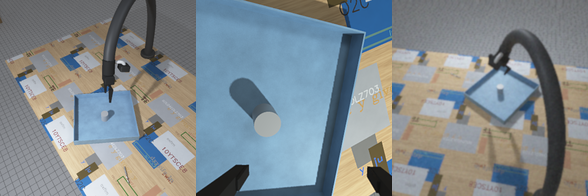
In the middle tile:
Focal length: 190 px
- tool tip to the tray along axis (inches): 5.8
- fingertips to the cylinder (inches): 5.1
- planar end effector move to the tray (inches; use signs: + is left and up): [3.3, 2.7]
